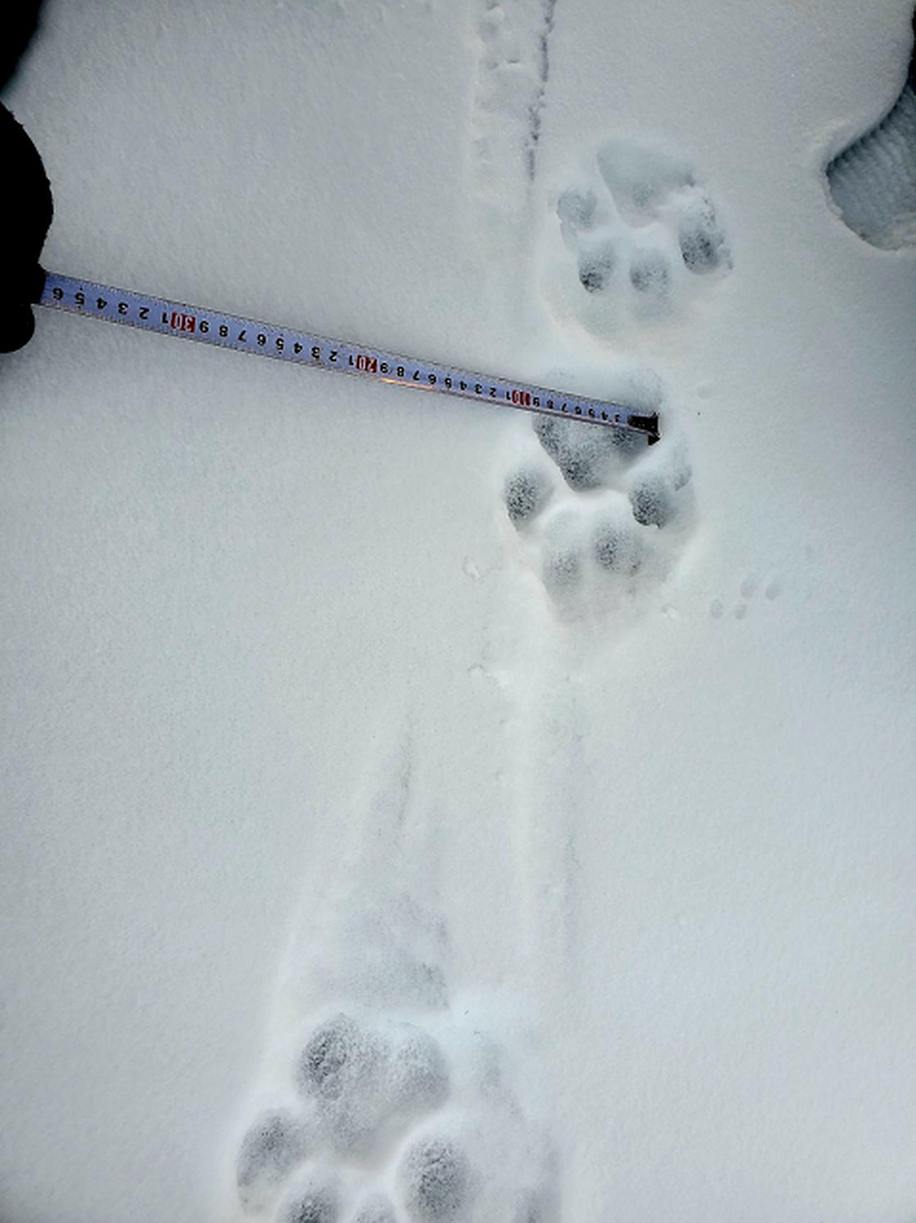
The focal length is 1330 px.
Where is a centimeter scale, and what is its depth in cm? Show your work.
Position in the image: (326, 352)
Opposite edges: (44, 289), (653, 427)
Apparent span = sqrt((653 - 44)^2 + (427 - 289)^2) = 624 px
True span ≈ 38.8 cm
Depth = focal length * true span / apparent span = 1330 * 38.8 / 624 = 82.7 cm
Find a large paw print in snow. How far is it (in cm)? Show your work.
Position in the image: (599, 505)
Opposite edges: (574, 618), (630, 375)
Apparent span = sqrt((630 - 574)^2 + (618 - 375)^2) = 249 px
True span ≈ 16.0 cm
Depth = focal length * true span / apparent span = 1330 * 16.0 / 249 = 85.5 cm
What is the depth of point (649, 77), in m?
0.896
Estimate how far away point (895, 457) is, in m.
0.890
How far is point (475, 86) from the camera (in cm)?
88.0
